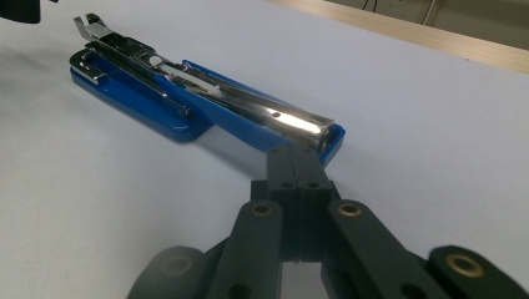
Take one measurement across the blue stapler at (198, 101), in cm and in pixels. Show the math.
Actual size ≈ 4.6 cm
Edge pixels: (181, 141), (212, 71)
Size in the image = √((212 − 181)² + (141 − 71)²) = 77 px
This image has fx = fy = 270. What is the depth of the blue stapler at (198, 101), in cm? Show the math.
Depth = focal length × actual size ÷ size in the image = 270 × 4.6 ÷ 77 = 16.1 cm
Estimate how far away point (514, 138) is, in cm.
16.9
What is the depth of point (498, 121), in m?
0.180
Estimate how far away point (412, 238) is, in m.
0.127
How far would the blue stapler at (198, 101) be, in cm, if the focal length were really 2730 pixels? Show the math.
Depth = focal length × actual size ÷ size in the image = 2730 × 4.6 ÷ 77 = 163.1 cm
